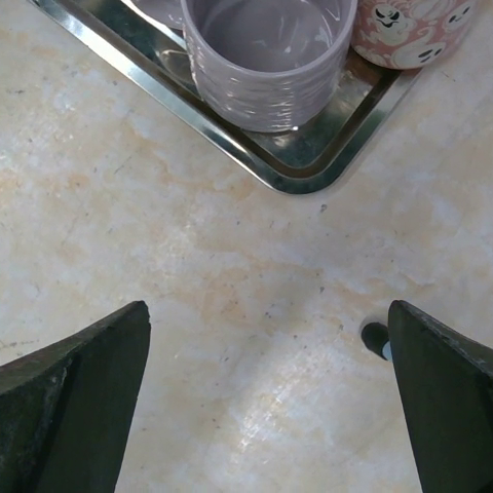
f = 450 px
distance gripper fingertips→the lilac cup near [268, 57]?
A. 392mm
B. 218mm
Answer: B
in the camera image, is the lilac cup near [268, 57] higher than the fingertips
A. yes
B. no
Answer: A
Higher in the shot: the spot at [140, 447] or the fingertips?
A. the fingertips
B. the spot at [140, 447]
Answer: A
